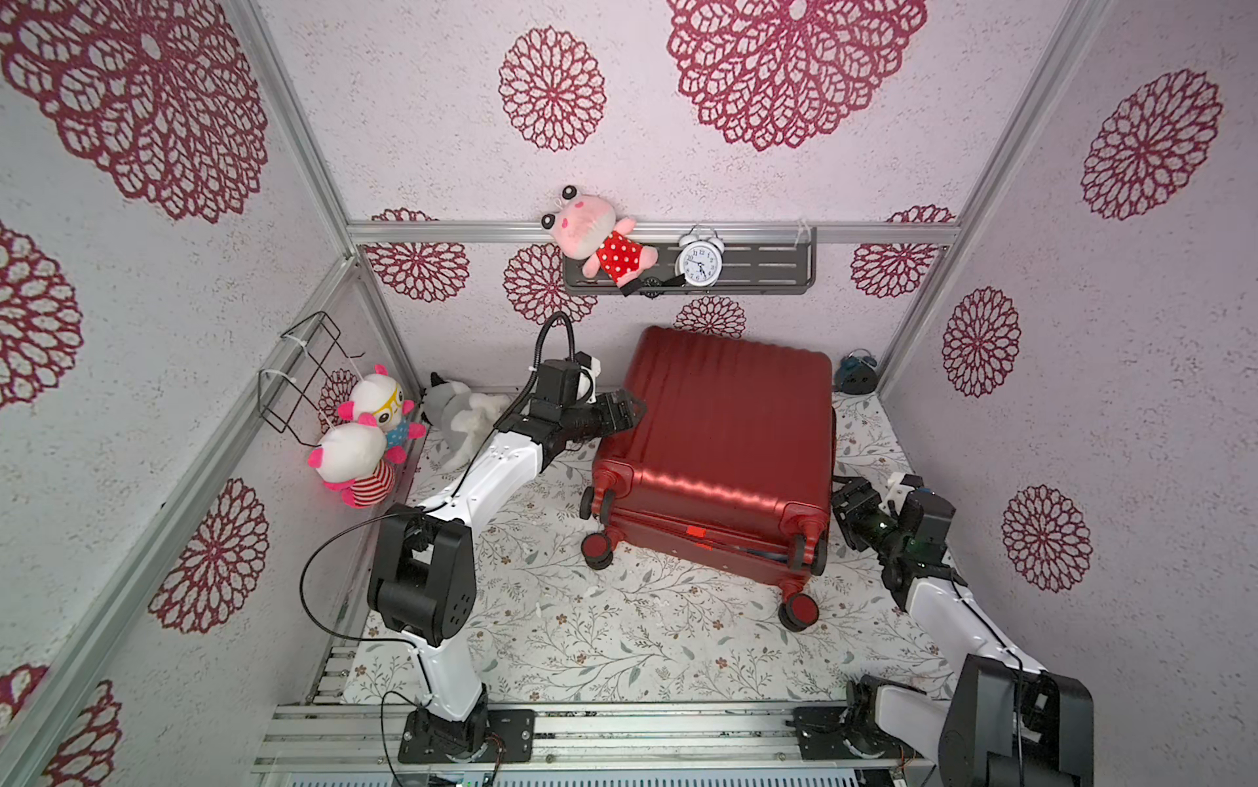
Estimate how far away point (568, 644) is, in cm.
84.9
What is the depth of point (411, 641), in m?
0.528
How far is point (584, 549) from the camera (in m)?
0.912
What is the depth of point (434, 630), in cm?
48.8
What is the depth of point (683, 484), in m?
0.784
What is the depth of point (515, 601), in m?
0.898
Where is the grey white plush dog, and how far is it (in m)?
(450, 406), 1.076 m
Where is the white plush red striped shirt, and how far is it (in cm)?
(348, 457), 86.7 cm
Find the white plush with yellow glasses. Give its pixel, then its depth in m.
(376, 400), 0.952 m
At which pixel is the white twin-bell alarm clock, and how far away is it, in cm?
(701, 252), 92.1 cm
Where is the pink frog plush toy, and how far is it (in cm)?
(592, 233), 84.9 cm
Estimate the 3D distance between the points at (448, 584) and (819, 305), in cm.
98.4
